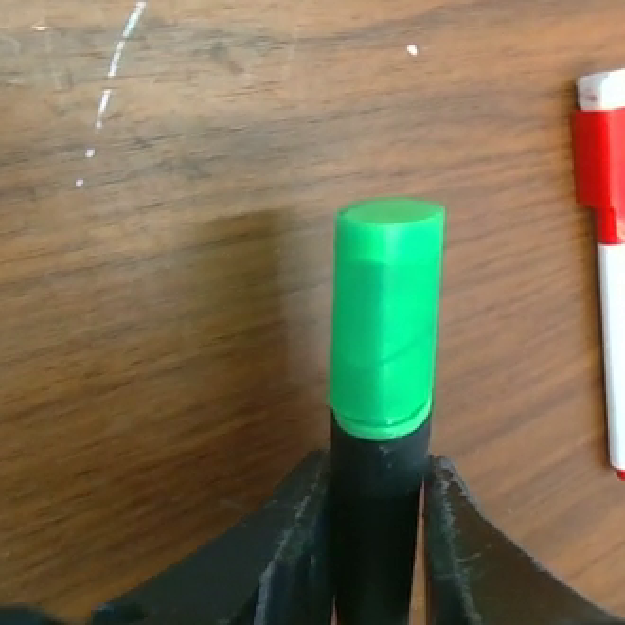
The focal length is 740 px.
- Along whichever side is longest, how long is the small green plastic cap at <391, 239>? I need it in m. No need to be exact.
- Estimated 0.04 m.
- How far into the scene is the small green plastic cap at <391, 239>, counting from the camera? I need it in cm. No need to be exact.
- Looks like 10 cm.
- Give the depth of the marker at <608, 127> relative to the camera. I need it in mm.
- Approximately 174 mm.
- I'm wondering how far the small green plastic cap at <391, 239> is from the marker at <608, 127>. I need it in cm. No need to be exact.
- Around 9 cm.
